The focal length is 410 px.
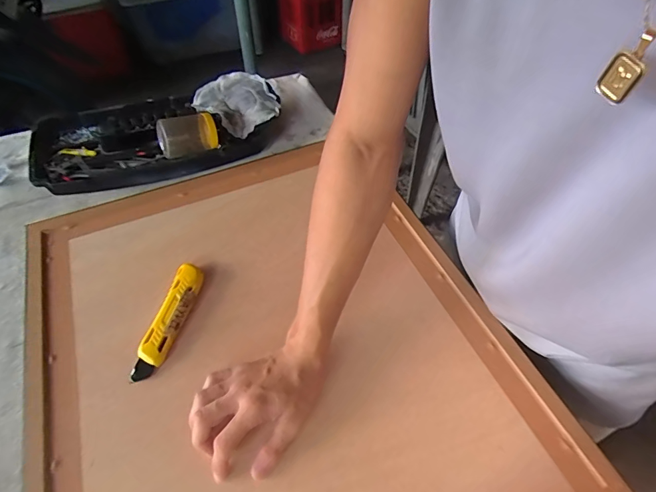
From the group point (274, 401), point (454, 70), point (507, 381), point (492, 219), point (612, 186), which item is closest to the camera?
point (612, 186)

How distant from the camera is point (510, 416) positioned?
42.9 cm

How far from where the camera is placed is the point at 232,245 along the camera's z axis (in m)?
0.573

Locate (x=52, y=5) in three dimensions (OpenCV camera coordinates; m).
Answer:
(-1.037, -0.905, 1.538)

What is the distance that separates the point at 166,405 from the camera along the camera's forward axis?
0.429 m

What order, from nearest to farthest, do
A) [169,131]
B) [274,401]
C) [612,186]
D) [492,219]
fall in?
[612,186], [492,219], [274,401], [169,131]

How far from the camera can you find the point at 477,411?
43.0 cm

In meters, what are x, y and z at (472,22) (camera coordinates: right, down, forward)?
(0.075, -0.115, 0.211)

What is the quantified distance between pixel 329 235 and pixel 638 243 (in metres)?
0.242

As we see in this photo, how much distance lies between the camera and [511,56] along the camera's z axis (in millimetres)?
210

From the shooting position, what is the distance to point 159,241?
1.906ft

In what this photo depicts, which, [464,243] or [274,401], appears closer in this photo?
[274,401]

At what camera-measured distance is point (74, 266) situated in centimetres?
53.1

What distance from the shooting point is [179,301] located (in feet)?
1.601

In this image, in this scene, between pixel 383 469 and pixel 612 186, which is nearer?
pixel 612 186

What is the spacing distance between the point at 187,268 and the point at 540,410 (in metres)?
0.437

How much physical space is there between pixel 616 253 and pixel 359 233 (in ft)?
0.675

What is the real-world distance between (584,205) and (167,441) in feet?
1.353

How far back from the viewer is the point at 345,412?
0.430 metres

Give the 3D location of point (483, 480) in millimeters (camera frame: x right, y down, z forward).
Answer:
(145, 219, 382)

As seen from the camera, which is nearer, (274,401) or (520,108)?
(520,108)

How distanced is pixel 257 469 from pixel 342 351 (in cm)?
14.8

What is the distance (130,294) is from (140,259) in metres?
0.056
